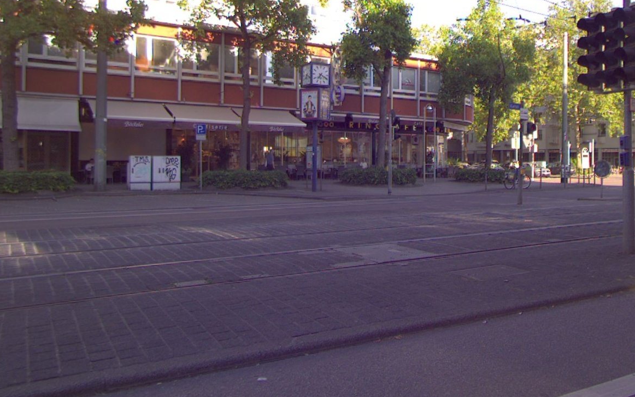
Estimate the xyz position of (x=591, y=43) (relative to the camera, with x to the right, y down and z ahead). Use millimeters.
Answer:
(4072, -2201, 7546)

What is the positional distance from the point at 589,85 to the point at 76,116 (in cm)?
2549

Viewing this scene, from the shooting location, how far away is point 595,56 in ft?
24.4

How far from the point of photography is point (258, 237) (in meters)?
8.92

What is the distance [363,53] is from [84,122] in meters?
14.4

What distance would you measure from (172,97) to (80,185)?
6.99 m

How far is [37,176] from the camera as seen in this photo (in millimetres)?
20359

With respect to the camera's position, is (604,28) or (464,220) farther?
(464,220)

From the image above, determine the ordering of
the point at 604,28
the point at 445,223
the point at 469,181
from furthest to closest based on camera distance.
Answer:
1. the point at 469,181
2. the point at 445,223
3. the point at 604,28

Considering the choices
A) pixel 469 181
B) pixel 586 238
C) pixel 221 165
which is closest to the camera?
pixel 586 238

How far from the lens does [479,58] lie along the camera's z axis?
3243 cm

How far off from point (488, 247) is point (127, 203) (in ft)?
42.5

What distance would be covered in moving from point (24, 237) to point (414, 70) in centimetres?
2975

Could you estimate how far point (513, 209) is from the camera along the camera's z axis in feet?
44.4

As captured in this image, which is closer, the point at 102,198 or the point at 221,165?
the point at 102,198

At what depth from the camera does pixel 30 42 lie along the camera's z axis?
81.5 feet

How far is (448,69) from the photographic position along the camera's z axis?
104 ft

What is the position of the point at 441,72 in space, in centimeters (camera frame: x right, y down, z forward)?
(780, -756, 3271)

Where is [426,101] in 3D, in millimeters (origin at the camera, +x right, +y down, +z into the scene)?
(7458, -6345, 35957)

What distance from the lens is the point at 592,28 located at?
7.41 m

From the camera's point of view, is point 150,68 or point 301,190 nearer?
point 301,190

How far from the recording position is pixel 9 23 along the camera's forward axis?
18.1 metres

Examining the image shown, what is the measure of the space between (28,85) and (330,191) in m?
14.5
